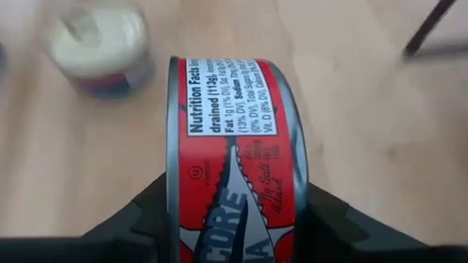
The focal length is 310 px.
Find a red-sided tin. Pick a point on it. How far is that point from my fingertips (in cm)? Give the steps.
Where the fingertips would meet: pixel (233, 175), depth ~ 10.9 cm
Red-sided tin: pixel (237, 164), depth ~ 7.2 cm
Ahead = object depth - fingertip depth = 7.2 - 10.9 = -3.7 cm
Right of the fingertips ~ -0.3 cm
Down from the fingertips ~ -0.9 cm
Distance = sqrt(ahead**2 + right**2 + down**2) = sqrt((-3.7)**2 + (-0.3)**2 + (-0.9)**2) = 3.8 cm
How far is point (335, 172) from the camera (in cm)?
21.9
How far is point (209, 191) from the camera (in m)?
0.071
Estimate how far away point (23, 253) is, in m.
0.034
